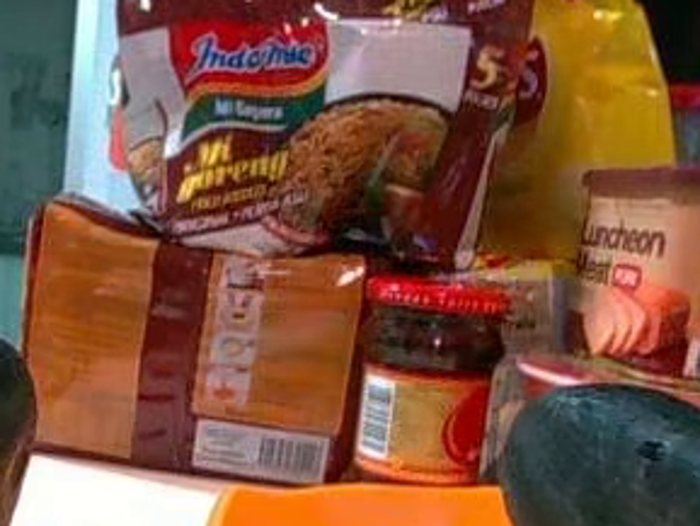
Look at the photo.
Along the viewing direction, how far away is the jar @ 417,386? 0.421 m.
I want to know how far the point at 427,246 is from the jar @ 417,386. 0.079 m.
Length of the straight line joining the point at 129,190 and the point at 451,88? 0.169 m.
